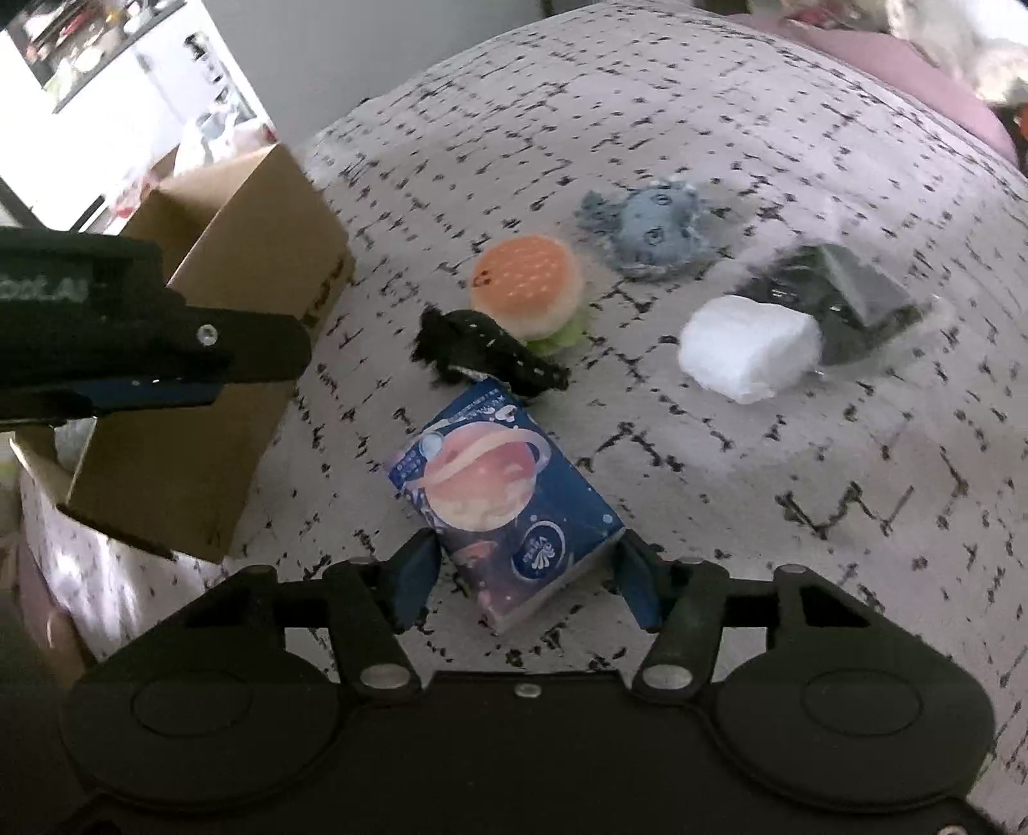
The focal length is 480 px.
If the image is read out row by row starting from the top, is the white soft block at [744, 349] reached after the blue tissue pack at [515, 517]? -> no
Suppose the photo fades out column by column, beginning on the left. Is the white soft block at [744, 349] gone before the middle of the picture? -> no
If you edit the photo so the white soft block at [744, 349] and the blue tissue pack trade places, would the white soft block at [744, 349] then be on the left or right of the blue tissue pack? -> left
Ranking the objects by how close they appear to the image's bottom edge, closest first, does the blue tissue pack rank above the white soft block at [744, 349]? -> yes
